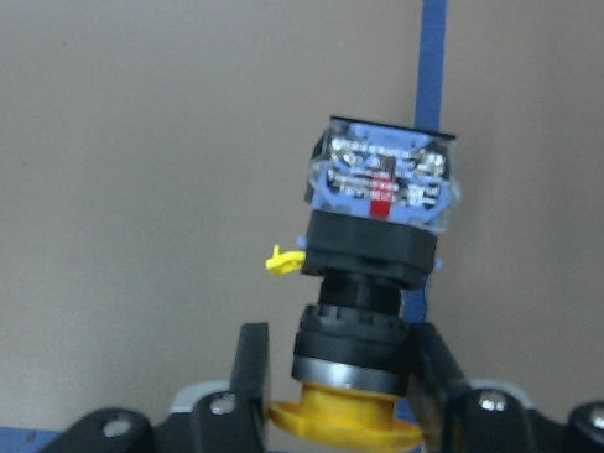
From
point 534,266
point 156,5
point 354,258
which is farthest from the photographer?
point 156,5

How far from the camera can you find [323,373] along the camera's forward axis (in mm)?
129

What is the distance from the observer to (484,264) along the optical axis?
21.9 cm

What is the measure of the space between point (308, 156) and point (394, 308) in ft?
0.338

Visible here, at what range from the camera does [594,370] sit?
0.698ft

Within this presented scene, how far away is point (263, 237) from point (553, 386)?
0.121 meters

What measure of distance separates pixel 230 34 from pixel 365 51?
55 millimetres

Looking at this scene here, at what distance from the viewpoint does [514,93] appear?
0.227 m

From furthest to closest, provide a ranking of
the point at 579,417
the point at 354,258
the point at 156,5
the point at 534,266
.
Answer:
the point at 156,5, the point at 534,266, the point at 354,258, the point at 579,417

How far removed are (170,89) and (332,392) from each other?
0.152 meters

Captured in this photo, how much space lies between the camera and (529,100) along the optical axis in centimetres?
22.7

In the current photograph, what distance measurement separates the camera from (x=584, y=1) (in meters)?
0.231

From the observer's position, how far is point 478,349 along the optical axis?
0.216m

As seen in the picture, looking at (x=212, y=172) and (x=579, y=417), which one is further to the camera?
(x=212, y=172)

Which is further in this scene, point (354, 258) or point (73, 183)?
point (73, 183)

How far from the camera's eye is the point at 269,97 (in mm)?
231

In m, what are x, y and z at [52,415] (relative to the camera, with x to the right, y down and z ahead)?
(-0.095, 0.072, 0.219)

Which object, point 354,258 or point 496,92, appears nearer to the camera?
point 354,258

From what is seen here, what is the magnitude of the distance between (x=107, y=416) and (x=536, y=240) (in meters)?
0.170

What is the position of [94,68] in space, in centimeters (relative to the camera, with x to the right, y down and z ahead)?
(-8.5, -6.5, 23.6)

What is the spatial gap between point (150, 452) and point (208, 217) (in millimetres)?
129

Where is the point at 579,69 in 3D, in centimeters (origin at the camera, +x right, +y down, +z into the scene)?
(10.9, -6.2, 22.7)

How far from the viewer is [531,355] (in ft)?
0.703
